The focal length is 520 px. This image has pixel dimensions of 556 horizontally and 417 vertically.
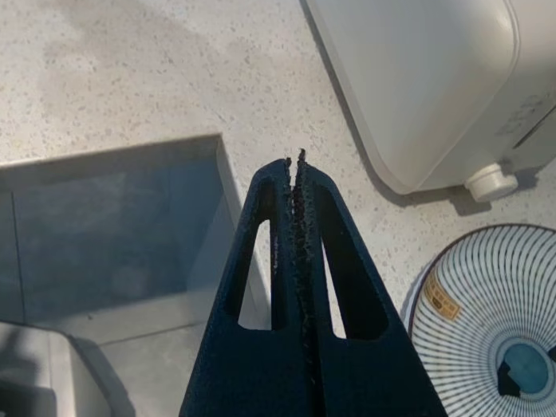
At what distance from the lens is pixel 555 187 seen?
41.7 centimetres

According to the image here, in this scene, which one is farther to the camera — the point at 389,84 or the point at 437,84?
the point at 389,84

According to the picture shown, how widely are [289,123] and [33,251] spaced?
0.950m

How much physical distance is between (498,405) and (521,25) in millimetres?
227

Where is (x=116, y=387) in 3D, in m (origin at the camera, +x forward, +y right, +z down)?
(1.072, -0.342, 0.380)

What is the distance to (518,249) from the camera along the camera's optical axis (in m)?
0.362

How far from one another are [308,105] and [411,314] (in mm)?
171

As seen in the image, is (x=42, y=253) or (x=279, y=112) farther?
(x=42, y=253)

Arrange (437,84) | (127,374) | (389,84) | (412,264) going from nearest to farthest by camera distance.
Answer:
(437,84) → (389,84) → (412,264) → (127,374)

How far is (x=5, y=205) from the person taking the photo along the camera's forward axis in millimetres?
1160

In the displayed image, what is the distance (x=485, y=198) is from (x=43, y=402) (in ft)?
2.651

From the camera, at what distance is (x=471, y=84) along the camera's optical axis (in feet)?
0.850

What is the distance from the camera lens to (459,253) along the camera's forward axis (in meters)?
0.351

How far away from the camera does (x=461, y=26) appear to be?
0.829ft

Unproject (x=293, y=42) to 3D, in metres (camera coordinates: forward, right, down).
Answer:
(0.419, 0.012, -0.135)

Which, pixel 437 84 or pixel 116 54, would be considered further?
pixel 116 54

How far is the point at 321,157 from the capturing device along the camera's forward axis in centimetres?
38.2

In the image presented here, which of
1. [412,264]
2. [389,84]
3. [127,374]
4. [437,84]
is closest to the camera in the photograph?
[437,84]

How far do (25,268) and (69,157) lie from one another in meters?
0.899

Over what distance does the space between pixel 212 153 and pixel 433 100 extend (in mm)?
170

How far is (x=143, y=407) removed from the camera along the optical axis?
3.509 ft

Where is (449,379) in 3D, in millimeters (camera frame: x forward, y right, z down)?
(332, 107, 107)

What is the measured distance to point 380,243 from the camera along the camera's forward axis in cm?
36.6
